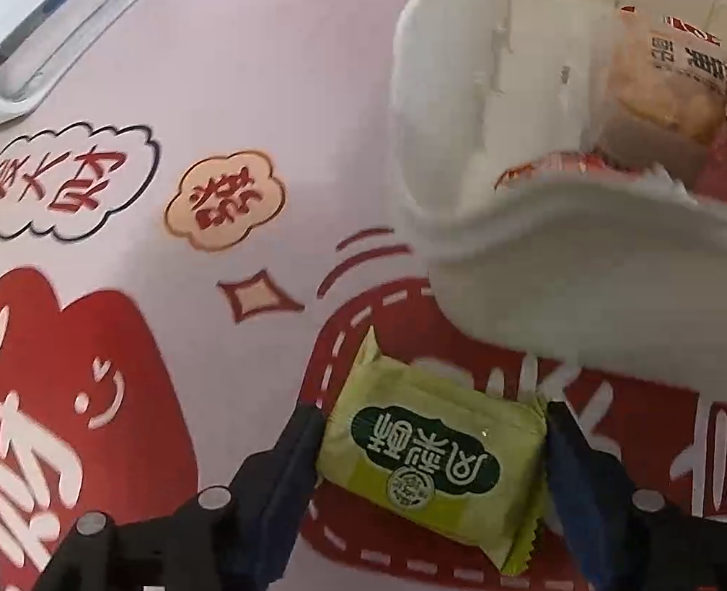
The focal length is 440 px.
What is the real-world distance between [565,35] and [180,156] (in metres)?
0.202

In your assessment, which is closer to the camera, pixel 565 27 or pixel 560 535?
pixel 560 535

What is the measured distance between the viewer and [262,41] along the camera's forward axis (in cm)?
22.6

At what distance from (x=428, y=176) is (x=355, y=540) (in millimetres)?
98

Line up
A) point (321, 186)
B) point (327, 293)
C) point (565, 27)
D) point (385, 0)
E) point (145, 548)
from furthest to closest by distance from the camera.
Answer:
point (385, 0)
point (565, 27)
point (321, 186)
point (327, 293)
point (145, 548)

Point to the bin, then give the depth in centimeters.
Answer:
(643, 304), 6.9 centimeters

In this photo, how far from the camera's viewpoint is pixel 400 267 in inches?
5.77

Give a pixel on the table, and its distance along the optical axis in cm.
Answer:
(283, 29), 22.9 cm

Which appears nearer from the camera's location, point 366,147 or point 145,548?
point 145,548

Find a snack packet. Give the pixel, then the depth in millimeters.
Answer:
(438, 460), 101 millimeters

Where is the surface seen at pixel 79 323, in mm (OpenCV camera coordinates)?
(-122, 11, 161)

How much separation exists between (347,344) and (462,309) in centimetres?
4.4

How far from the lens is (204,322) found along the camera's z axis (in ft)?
0.493

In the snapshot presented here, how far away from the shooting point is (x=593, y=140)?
0.417ft

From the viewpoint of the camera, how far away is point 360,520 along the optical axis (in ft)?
0.376

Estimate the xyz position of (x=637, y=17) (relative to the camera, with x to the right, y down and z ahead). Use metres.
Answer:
(0.114, -0.123, 0.137)

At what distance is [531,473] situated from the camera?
9.8cm

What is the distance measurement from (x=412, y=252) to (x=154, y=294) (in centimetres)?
10.0

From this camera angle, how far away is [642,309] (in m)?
0.071

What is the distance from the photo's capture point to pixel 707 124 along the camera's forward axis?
0.104 metres
